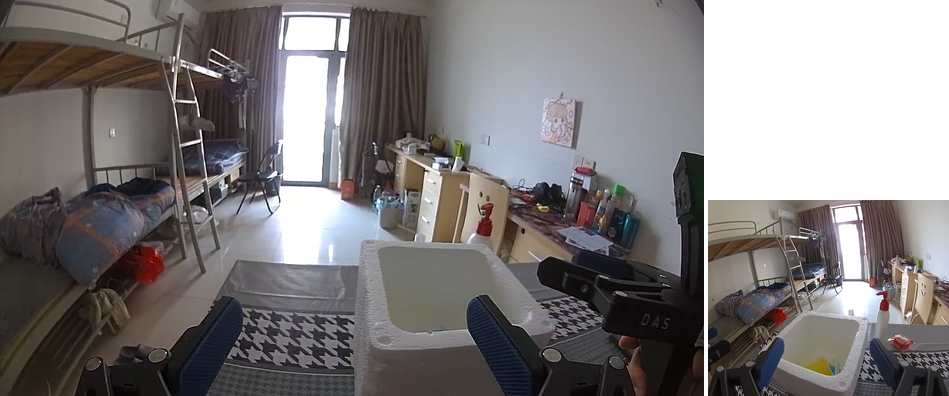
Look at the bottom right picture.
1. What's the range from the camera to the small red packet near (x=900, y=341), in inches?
Depth: 13.1 in.
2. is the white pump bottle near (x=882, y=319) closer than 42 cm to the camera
Yes
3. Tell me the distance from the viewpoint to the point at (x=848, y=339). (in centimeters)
Its depth is about 26.8 cm.
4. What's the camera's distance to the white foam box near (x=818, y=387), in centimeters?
Around 12.4 cm.
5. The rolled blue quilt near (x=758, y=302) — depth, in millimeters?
Its depth is about 1220 mm.
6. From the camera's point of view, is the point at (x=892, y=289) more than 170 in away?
No
